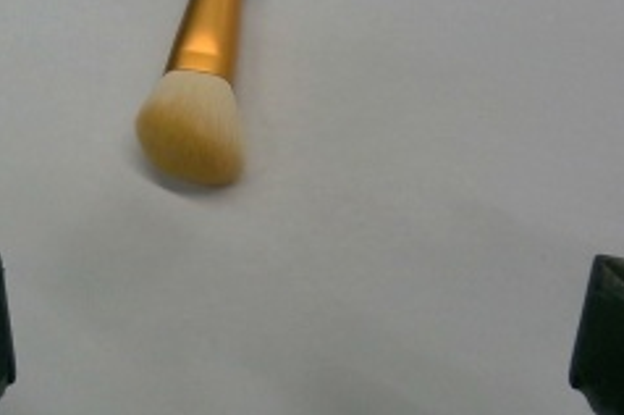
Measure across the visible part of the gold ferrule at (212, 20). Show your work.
Physical span ~ 1.8 cm
Edge pixels: (185, 14), (239, 26)
Span in pixels = sqrt((239 - 185)**2 + (26 - 14)**2) = 55 px
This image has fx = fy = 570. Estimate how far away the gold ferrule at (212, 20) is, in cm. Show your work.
Distance from the camera = focal length * physical span / span in pixels = 570 * 1.8 / 55 = 18.7 cm
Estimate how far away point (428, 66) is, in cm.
18.5
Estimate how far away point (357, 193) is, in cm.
17.1
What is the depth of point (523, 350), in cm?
14.8
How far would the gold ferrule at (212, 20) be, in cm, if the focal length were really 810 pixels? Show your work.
Distance from the camera = focal length * physical span / span in pixels = 810 * 1.8 / 55 = 26.5 cm
